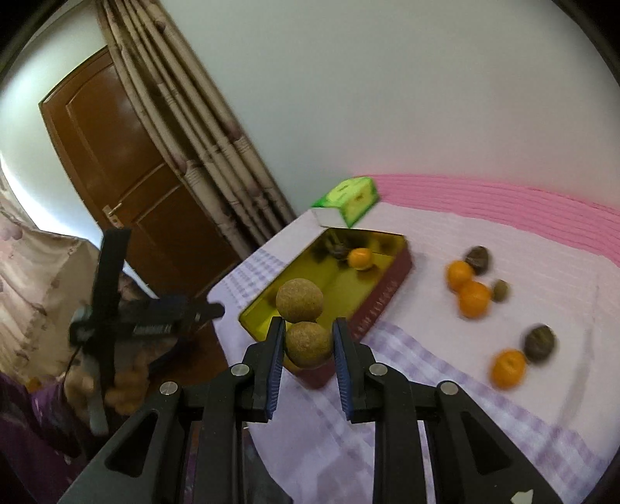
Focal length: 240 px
the depth at point <446, 170>, in inches? 18.1 inches
the depth at point <267, 425>, in inches? 9.1 inches
the depth at point <221, 363>, in inches? 44.6 inches
the depth at point <216, 118>, in inches? 41.5 inches
